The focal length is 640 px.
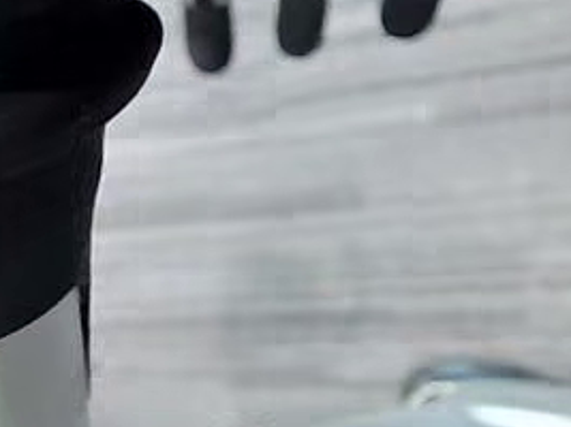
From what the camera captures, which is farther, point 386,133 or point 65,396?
point 386,133

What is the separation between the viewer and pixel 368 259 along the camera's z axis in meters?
0.570

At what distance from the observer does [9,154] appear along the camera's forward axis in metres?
0.063

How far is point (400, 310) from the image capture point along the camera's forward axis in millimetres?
559

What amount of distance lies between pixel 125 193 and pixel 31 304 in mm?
584

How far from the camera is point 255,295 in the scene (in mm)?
597

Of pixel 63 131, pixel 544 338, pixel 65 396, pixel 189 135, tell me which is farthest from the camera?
pixel 189 135

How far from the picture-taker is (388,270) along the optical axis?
0.565m

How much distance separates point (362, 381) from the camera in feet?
1.845

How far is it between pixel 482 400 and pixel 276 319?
0.177m

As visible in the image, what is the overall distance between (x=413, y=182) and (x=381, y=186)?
28mm

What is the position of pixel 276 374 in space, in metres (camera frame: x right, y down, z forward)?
(-0.008, 0.138, 0.583)

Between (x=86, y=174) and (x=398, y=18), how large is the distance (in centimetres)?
13.6

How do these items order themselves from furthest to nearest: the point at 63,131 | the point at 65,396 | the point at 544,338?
the point at 544,338
the point at 65,396
the point at 63,131

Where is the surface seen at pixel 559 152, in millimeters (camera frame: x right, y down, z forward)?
(223, -51, 536)

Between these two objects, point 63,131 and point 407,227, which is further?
point 407,227

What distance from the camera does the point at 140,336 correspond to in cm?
62.6

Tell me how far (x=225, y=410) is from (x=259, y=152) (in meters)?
0.232

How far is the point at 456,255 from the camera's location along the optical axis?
55.0 centimetres

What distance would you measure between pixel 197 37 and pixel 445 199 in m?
0.412

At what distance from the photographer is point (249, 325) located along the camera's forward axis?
596 millimetres

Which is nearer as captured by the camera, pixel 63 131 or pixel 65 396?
pixel 63 131

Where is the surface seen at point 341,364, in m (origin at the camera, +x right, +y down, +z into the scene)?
(0.046, 0.125, 0.569)
